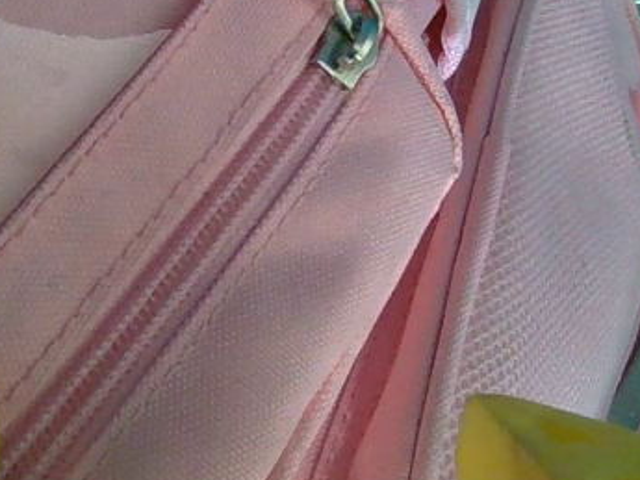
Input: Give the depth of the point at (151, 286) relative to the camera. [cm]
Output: 9.8 cm, roughly.
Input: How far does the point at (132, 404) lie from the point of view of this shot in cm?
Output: The depth is 9.6 cm.
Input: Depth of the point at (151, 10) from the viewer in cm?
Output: 9.7 cm or so.
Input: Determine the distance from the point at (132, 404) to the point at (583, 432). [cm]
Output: ~5.4 cm
